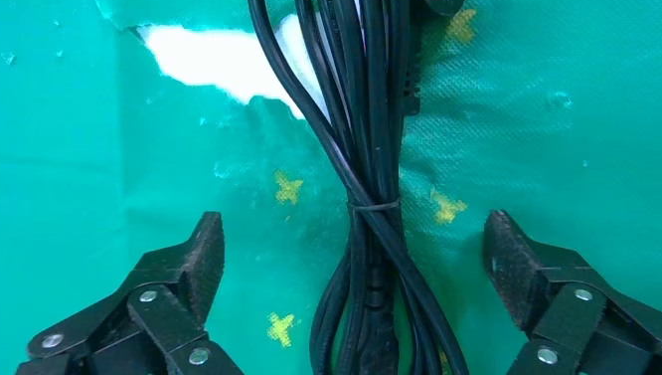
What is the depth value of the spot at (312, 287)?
Its depth is about 19.0 centimetres.
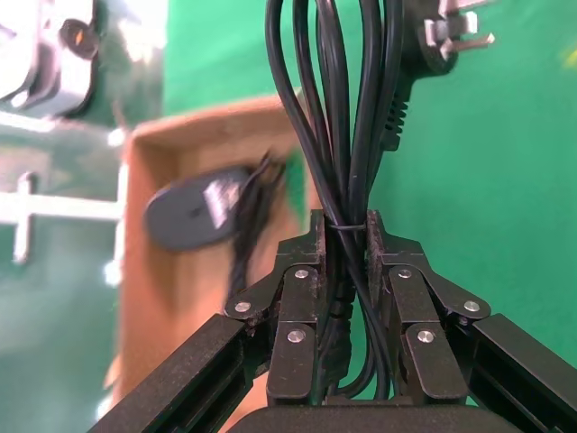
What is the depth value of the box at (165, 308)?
Its depth is about 34.9 centimetres.
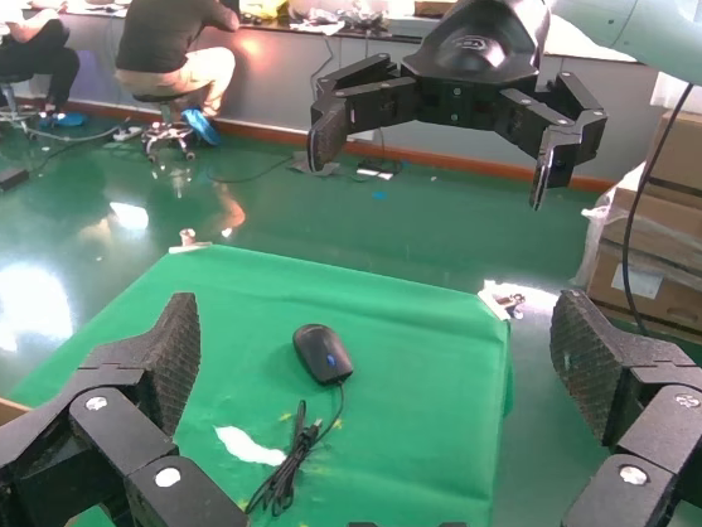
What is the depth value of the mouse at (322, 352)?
Its depth is about 72.2 centimetres.
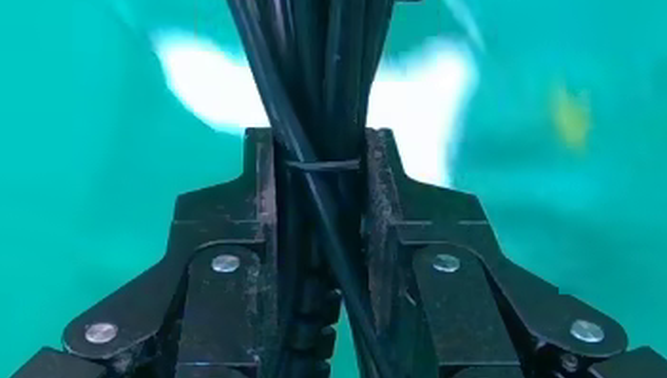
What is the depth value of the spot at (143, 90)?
Its depth is about 28.5 centimetres.
